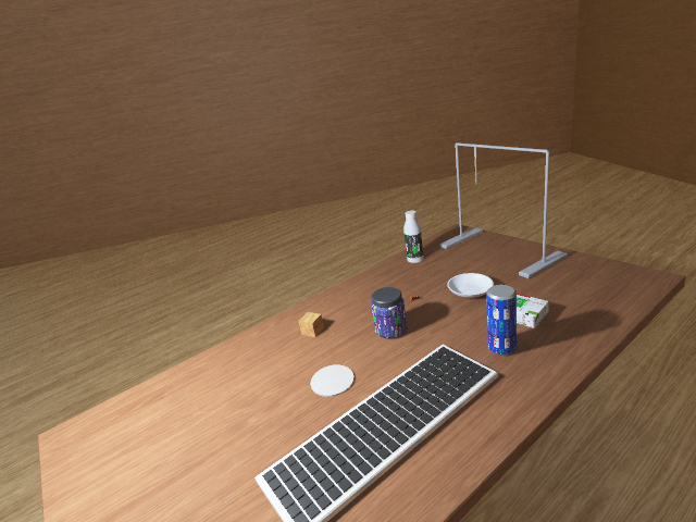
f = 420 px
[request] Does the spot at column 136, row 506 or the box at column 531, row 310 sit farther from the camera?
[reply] The box at column 531, row 310
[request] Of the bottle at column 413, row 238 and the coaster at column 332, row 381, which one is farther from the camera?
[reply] The bottle
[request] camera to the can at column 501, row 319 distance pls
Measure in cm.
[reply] Roughly 78.2 cm
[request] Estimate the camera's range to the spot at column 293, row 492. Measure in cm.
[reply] Roughly 61.0 cm
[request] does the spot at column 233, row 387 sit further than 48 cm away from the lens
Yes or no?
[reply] Yes
